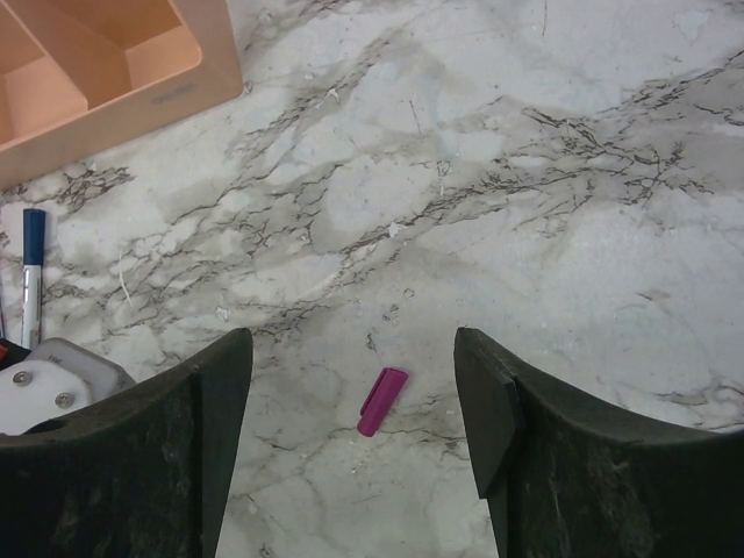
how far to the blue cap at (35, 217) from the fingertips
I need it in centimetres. about 30.0 centimetres
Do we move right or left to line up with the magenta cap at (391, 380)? right
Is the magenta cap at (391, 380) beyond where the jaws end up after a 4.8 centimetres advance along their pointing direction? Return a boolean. false
